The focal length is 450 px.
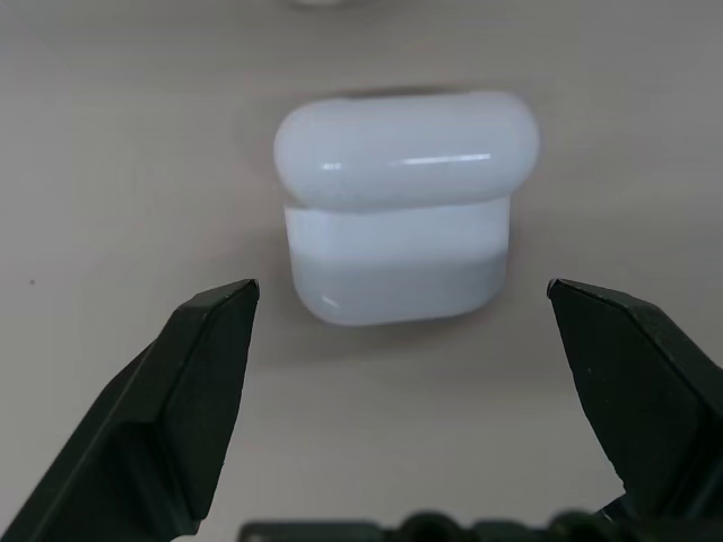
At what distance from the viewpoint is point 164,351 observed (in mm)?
67

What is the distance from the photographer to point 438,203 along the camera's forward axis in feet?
0.297

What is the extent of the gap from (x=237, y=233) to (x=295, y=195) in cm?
2.1

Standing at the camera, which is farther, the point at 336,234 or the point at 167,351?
the point at 336,234

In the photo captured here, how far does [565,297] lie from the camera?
92 millimetres

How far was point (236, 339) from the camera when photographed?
8.3cm

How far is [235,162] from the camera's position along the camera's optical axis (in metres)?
0.098

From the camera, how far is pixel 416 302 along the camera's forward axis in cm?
10.0

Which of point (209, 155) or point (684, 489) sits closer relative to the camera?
point (684, 489)

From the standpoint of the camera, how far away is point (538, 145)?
95mm

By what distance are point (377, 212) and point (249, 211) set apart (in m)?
0.032

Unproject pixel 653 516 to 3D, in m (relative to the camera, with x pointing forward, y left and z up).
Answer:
(0.066, -0.045, -0.038)

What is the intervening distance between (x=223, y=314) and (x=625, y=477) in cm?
7.4

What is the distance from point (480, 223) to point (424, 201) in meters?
0.014

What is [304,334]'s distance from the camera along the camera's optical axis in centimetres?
10.8

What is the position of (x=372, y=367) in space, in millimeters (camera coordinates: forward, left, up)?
(110, -3, -24)

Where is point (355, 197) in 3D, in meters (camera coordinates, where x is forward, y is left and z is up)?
(0.087, 0.001, 0.015)

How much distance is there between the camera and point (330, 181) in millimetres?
85

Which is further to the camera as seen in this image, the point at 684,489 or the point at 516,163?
the point at 516,163

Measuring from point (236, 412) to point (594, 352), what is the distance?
0.220 feet
